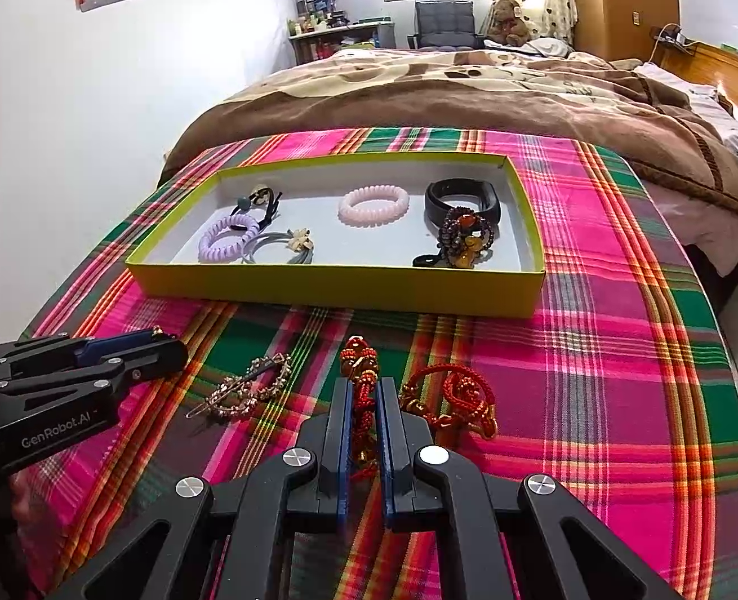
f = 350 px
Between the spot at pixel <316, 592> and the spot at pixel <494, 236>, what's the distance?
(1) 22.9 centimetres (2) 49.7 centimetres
(1)
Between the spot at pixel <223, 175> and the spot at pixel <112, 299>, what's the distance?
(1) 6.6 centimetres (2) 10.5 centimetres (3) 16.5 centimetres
(3)
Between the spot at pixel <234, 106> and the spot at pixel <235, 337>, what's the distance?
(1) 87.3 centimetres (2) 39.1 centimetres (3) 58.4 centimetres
(1)
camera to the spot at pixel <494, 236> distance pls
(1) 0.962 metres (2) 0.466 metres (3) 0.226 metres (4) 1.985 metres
(3)
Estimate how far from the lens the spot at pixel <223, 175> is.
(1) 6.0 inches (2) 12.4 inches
(2)
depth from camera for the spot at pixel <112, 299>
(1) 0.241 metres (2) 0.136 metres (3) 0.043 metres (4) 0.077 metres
(1)
